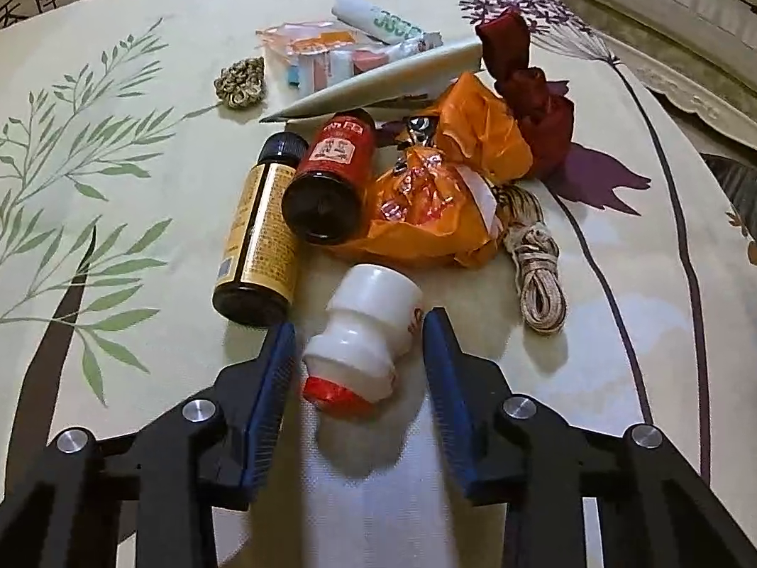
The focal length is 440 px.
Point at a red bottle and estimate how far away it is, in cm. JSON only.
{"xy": [331, 175], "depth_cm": 11.9}
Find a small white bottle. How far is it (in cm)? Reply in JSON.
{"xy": [363, 339], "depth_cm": 10.5}
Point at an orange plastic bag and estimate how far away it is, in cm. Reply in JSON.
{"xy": [438, 197], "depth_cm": 12.3}
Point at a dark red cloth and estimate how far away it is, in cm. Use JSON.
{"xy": [530, 90], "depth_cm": 15.6}
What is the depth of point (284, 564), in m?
0.085
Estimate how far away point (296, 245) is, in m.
0.133
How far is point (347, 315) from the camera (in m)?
0.110
